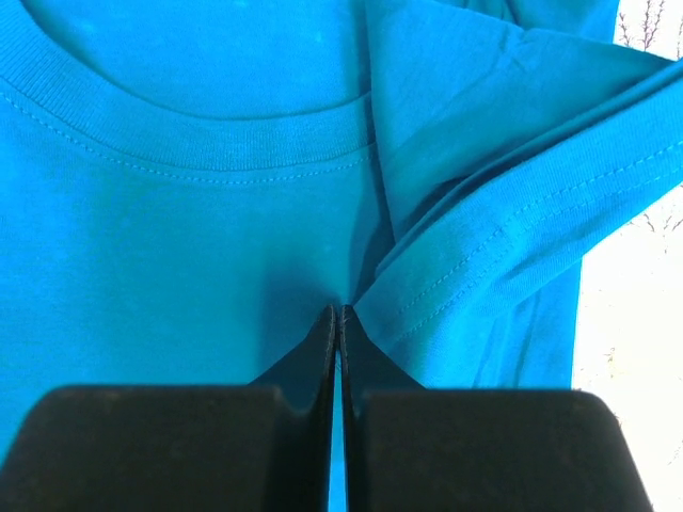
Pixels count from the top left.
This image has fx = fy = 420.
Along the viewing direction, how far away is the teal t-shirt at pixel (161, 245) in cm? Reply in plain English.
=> The depth of the teal t-shirt at pixel (161, 245) is 13.6 cm.
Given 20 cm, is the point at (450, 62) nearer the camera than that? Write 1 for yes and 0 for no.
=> 1
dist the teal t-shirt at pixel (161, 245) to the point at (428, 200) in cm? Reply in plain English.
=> The real-world distance between the teal t-shirt at pixel (161, 245) and the point at (428, 200) is approximately 8.7 cm.
